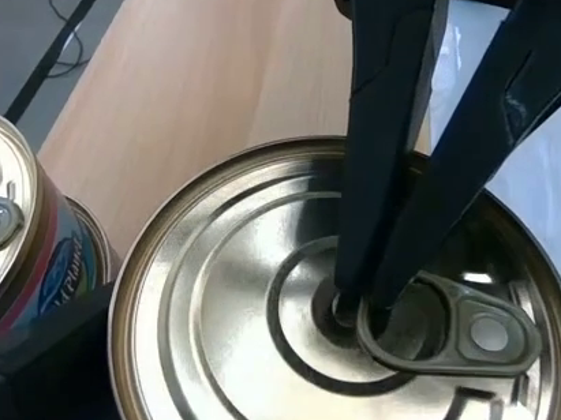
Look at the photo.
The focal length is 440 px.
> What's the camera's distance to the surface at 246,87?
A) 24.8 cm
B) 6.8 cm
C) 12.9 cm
A)
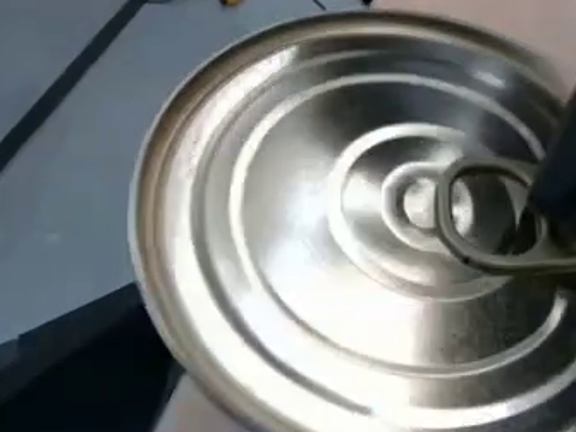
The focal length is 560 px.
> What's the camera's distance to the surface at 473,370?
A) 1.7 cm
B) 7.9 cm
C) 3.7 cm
B)
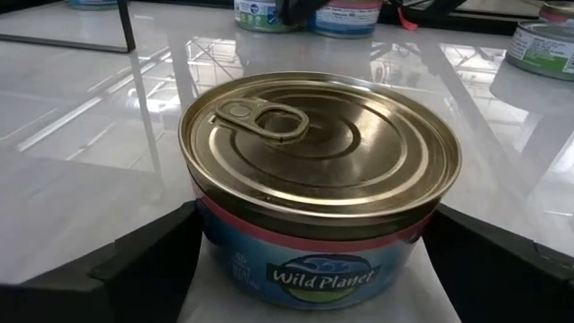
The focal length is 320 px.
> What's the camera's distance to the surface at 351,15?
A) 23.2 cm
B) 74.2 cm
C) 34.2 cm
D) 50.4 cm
C)
